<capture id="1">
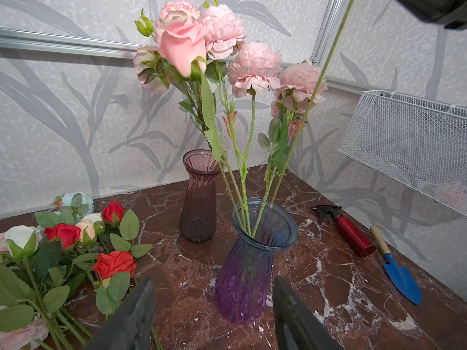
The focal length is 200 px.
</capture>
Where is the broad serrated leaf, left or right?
left
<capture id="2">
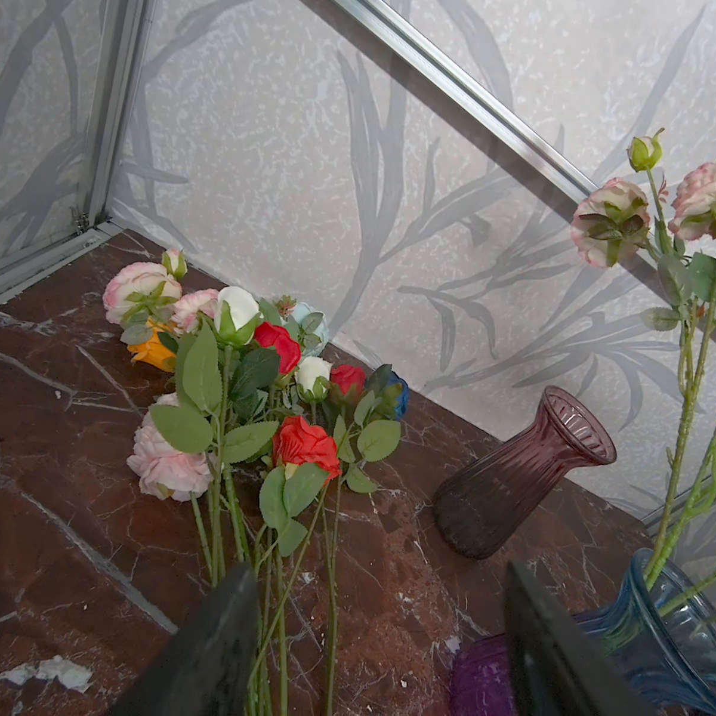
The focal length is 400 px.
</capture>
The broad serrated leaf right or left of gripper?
left
